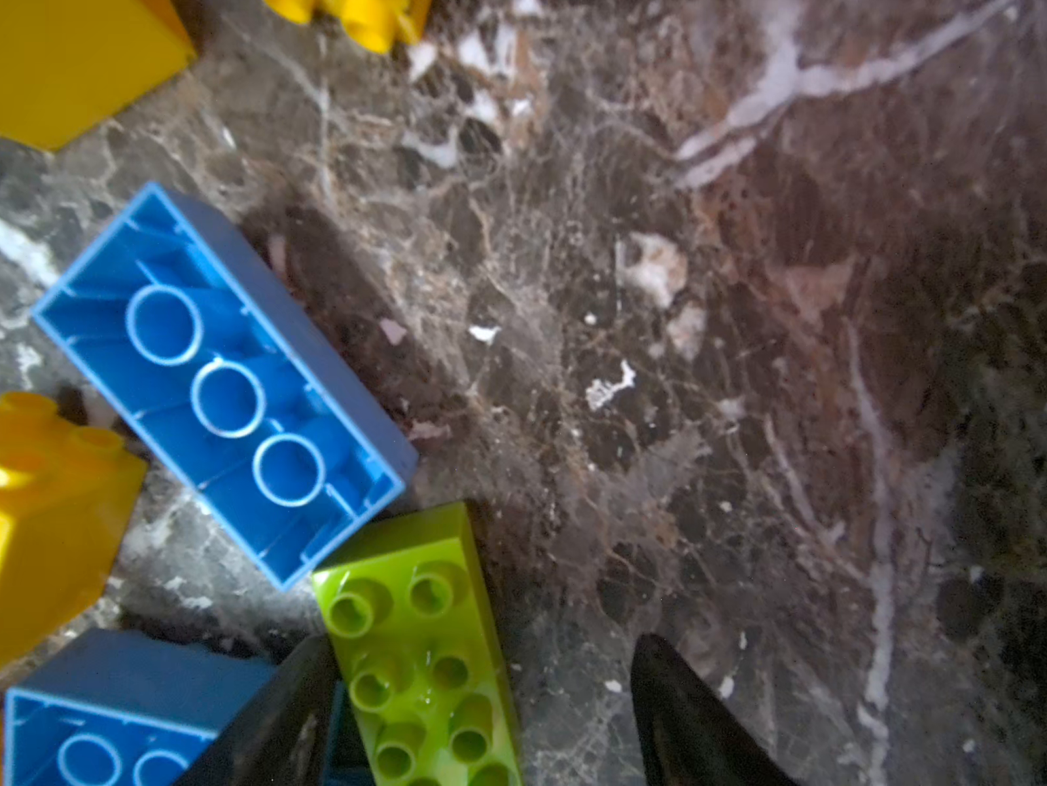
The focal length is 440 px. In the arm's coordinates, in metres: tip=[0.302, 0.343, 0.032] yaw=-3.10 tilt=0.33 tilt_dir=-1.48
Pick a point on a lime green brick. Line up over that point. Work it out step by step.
Lime green brick: at (400, 591)
Spot straight below the gripper: (475, 658)
Error right in the image: about -0.015 m
Error up in the image: about 0.017 m
Image right, in the arm's axes = (cos(yaw), sin(yaw)) = (cos(-3.10), sin(-3.10)) = (-0.999, -0.042)
Image up, in the arm's axes = (-sin(yaw), cos(yaw)) = (0.042, -0.999)
Move = error right * image right + error up * image up = -0.015 * (-0.999, -0.042) + 0.017 * (0.042, -0.999) = (0.016, -0.016) m
Goal = tip + move = (0.302, 0.343) + (0.016, -0.016) = (0.318, 0.327) m
Length of the move = sqrt(0.016^2 + (-0.016)^2) = 0.023 m
Lined up to begin with (within 0.02 m)? 0.023 >= 0.02, so no
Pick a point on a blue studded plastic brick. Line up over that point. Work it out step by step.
Blue studded plastic brick: at (181, 325)
Spot straight below the gripper: (475, 658)
Error right in the image: about -0.055 m
Error up in the image: about 0.066 m
Image right, in the arm's axes = (cos(yaw), sin(yaw)) = (cos(-3.10), sin(-3.10)) = (-0.999, -0.042)
Image up, in the arm's axes = (-sin(yaw), cos(yaw)) = (0.042, -0.999)
Move = error right * image right + error up * image up = -0.055 * (-0.999, -0.042) + 0.066 * (0.042, -0.999) = (0.058, -0.064) m
Goal = tip + move = (0.302, 0.343) + (0.058, -0.064) = (0.360, 0.279) m
Length of the move = sqrt(0.058^2 + (-0.064)^2) = 0.086 m
Lined up to begin with (within 0.02 m)? 0.086 >= 0.02, so no
